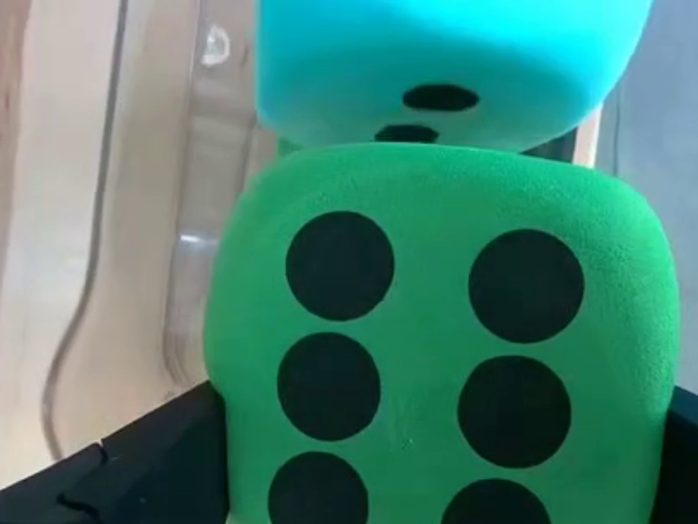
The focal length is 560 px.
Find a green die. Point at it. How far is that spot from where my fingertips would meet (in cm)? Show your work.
Where the fingertips would meet: at (436, 403), depth ≈ 10.9 cm
Green die: at (442, 324), depth ≈ 8.4 cm
Forward = object depth − fingertip depth = 8.4 − 10.9 = -2.5 cm
Right of the fingertips ≈ -0.1 cm
Down from the fingertips ≈ -1.6 cm
Distance = √(forward² + right² + down²) = √((-2.5)² + (-0.1)² + (-1.6)²) = 3.0 cm
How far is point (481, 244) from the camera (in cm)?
8.3
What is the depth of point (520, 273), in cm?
8.3
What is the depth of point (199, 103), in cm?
24.5
